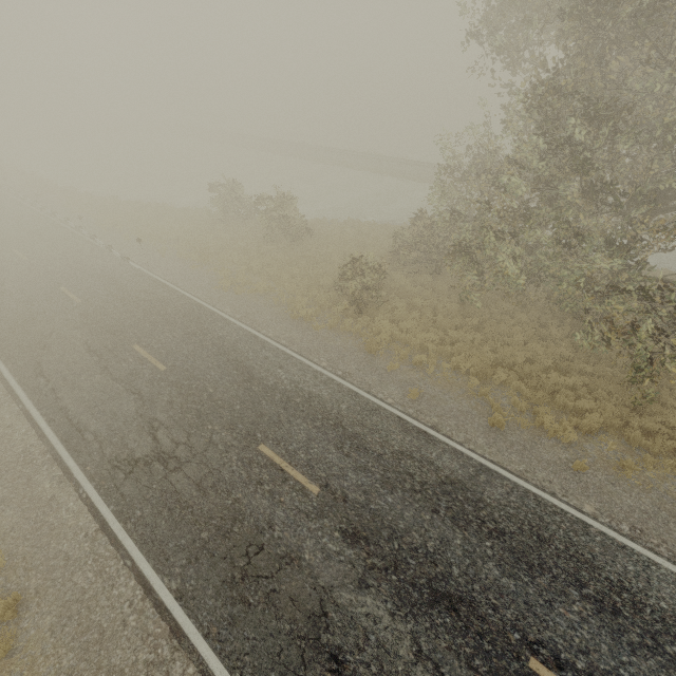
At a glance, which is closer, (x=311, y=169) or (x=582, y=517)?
(x=582, y=517)

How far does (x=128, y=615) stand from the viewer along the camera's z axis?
23.0 feet

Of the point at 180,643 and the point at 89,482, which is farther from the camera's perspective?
the point at 89,482

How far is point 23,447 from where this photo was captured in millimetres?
10125

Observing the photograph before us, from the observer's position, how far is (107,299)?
1612 centimetres

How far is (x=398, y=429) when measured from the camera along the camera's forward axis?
1040 cm

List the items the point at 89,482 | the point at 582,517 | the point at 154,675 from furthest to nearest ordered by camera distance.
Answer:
1. the point at 89,482
2. the point at 582,517
3. the point at 154,675

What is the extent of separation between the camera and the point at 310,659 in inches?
249

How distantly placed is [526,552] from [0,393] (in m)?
16.8

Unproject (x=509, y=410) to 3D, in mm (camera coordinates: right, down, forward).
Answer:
(5705, 2405, 11234)

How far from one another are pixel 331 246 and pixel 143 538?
1680 cm

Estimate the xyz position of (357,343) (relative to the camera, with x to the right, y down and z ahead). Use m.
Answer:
(0.81, 0.24, 13.97)

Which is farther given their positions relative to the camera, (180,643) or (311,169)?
(311,169)

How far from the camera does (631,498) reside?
8930 millimetres

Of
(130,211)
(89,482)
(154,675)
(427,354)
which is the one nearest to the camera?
(154,675)
